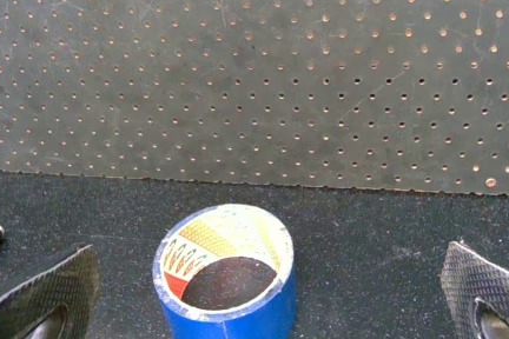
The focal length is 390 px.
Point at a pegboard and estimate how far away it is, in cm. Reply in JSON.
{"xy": [408, 52], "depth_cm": 31.1}
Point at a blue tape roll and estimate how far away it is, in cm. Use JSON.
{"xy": [227, 231], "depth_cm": 27.4}
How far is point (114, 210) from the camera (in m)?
0.362
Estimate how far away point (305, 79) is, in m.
0.333
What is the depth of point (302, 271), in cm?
28.4
